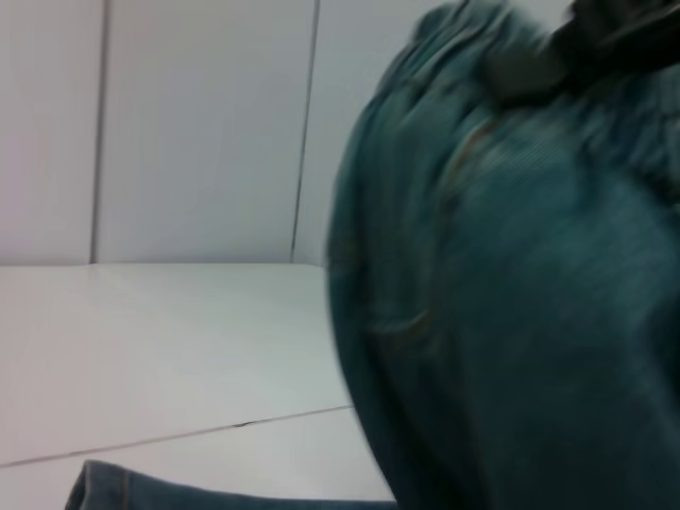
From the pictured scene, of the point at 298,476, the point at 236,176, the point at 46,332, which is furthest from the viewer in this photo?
the point at 236,176

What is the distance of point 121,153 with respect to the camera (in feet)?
3.198

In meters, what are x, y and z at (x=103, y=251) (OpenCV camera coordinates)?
(-0.345, -0.011, 0.979)

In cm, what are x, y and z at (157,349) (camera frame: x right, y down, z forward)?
(-16.1, 8.3, 59.7)

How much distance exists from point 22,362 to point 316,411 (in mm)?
238

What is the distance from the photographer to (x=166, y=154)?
1025mm

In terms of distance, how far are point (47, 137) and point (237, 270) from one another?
0.337 metres

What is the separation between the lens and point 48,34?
0.877 m

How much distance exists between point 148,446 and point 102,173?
0.647 metres

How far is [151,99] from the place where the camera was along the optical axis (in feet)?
3.255

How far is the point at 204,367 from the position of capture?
1.844 feet

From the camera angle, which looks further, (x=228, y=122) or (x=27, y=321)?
(x=228, y=122)

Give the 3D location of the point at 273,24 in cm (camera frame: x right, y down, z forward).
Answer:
(-10.2, -40.1, 111.5)

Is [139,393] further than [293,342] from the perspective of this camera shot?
No

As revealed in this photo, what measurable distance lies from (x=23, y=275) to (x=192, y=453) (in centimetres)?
53.6

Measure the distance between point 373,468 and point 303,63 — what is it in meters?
0.906

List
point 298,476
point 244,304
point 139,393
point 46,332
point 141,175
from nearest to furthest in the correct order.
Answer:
1. point 298,476
2. point 139,393
3. point 46,332
4. point 244,304
5. point 141,175

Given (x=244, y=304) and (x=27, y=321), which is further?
(x=244, y=304)

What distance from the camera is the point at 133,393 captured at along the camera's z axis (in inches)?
19.10

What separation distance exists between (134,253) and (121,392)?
1.840ft

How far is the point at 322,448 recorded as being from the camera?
43.1 centimetres

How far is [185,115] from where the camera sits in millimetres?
1035

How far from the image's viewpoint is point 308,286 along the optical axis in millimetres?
988
